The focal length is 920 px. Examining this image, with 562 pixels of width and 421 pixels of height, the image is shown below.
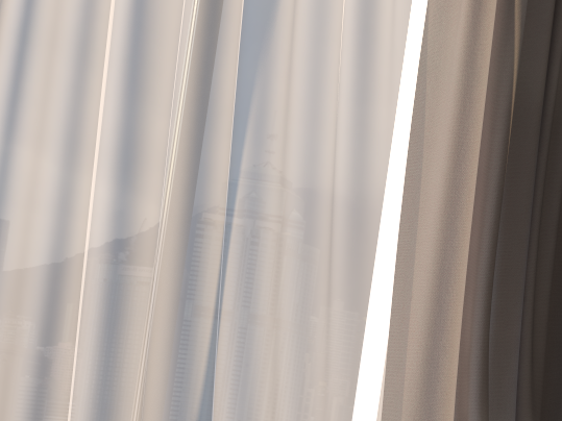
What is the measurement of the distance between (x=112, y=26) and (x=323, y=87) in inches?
24.6

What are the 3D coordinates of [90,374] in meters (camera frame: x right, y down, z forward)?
(-0.49, 0.42, 2.40)

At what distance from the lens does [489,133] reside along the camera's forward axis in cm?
285

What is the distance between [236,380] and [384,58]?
103 centimetres

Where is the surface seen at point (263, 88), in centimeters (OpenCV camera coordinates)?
(-5, -34, 255)

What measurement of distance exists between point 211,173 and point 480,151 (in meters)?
0.94

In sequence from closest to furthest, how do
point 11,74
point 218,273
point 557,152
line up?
point 11,74 < point 218,273 < point 557,152

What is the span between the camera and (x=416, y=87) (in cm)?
276

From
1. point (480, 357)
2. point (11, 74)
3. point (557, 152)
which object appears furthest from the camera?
point (557, 152)

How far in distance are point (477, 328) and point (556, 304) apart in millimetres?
436

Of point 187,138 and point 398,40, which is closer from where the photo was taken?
point 187,138

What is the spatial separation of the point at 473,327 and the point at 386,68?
833mm

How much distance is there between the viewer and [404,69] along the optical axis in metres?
2.78

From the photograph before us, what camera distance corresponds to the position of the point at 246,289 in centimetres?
256

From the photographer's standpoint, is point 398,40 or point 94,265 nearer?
point 94,265

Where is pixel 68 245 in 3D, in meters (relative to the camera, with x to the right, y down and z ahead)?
(-0.51, 0.09, 2.27)

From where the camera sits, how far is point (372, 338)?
2748mm

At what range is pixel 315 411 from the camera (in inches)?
104

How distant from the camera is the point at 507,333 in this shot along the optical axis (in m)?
2.87

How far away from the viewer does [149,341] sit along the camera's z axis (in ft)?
8.04

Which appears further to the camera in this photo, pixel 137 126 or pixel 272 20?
pixel 272 20

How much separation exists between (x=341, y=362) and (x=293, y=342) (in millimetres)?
191

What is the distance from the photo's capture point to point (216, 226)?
2.44 meters
